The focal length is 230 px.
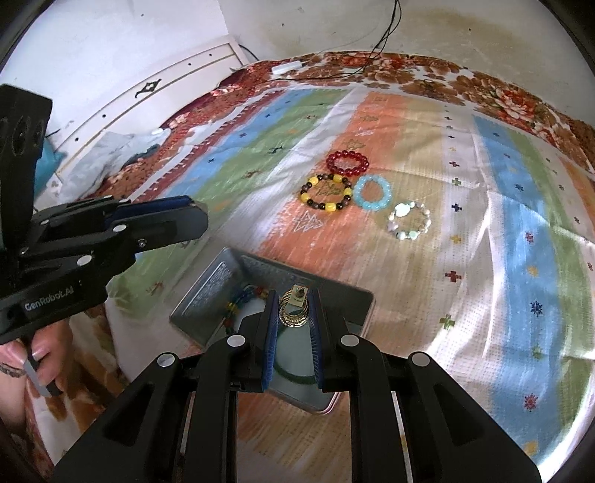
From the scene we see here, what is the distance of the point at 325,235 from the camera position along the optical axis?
0.914 feet

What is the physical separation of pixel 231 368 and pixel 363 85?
821mm

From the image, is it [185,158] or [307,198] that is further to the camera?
[185,158]

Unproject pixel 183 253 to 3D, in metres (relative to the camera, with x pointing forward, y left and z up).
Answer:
(0.292, 0.158, -0.016)

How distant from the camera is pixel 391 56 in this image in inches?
26.55

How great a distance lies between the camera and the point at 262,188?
0.355 m

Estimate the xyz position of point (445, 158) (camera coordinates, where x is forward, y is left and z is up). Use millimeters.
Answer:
(328, -264, 148)

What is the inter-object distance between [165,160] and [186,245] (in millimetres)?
386

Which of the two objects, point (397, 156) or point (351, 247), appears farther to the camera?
point (397, 156)

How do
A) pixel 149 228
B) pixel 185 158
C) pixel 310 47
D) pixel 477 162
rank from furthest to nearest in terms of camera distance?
pixel 310 47 → pixel 185 158 → pixel 477 162 → pixel 149 228

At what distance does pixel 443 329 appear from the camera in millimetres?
170

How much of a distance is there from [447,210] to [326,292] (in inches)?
8.72

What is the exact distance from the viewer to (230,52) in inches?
35.89

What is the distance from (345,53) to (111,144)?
104.5cm

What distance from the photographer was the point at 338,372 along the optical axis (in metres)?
0.066

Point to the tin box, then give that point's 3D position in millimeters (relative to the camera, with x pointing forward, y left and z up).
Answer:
(208, 293), at (195, 81, -47)

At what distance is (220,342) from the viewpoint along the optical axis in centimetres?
7.4

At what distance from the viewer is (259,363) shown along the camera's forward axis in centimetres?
7.0
